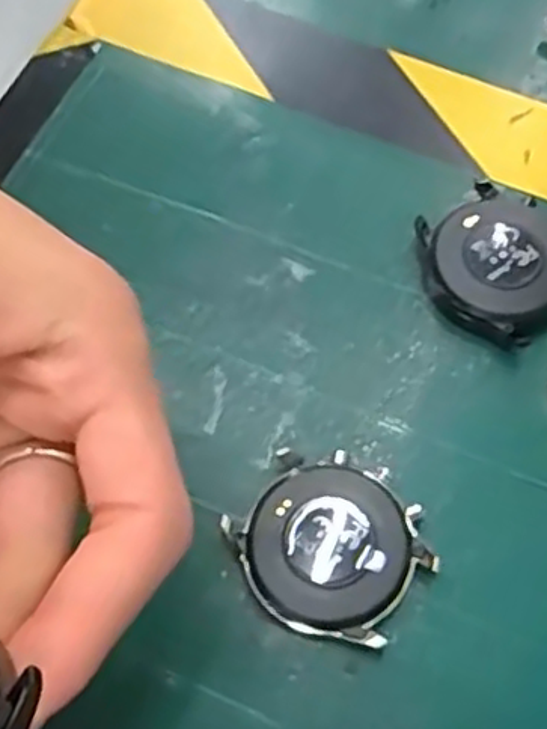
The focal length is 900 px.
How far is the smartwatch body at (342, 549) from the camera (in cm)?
24.1
